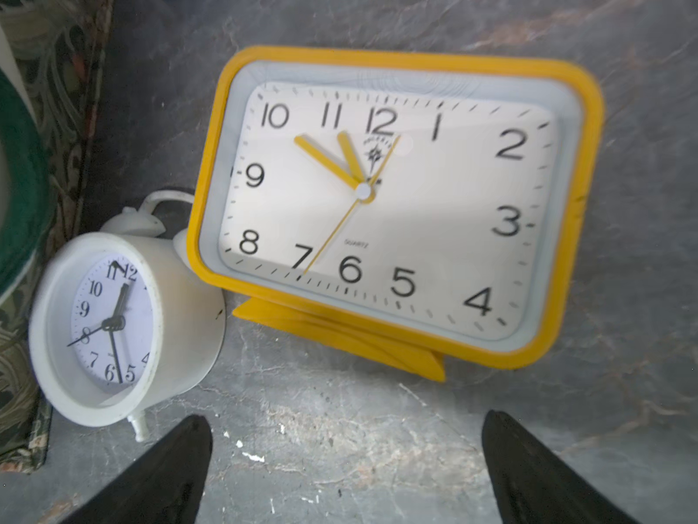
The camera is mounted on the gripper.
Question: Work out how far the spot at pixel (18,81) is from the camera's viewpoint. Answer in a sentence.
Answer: Looking through the camera, the spot at pixel (18,81) is about 122 mm away.

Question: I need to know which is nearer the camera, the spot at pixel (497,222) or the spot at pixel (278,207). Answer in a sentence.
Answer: The spot at pixel (497,222) and the spot at pixel (278,207) differ in depth, and the closer of them is the spot at pixel (497,222).

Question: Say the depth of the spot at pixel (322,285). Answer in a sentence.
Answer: The spot at pixel (322,285) has a depth from the camera of 125 mm.

